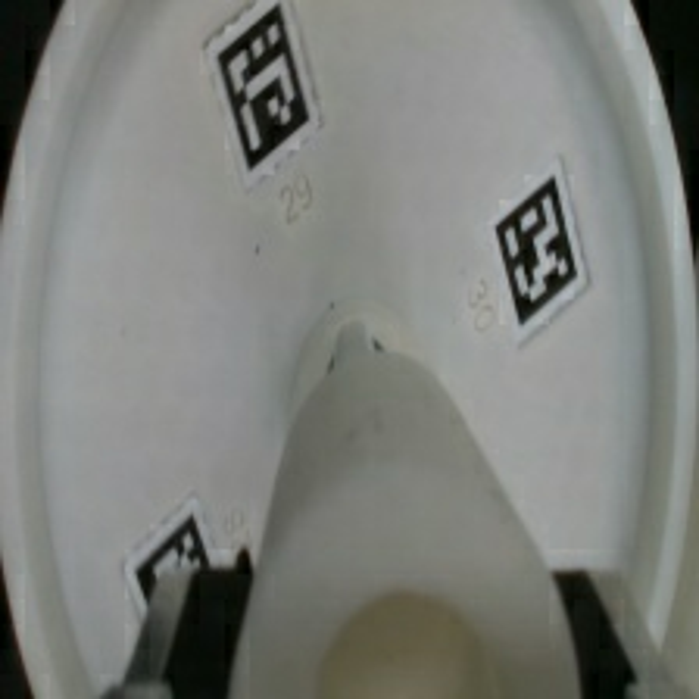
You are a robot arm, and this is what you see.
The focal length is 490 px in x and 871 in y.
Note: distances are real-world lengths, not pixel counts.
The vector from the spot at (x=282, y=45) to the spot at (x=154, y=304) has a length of 2.2 inches.
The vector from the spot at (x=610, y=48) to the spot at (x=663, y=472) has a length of 2.9 inches.
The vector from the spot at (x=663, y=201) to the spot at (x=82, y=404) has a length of 6.8 inches.
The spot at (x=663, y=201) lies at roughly 5.7 inches from the camera.
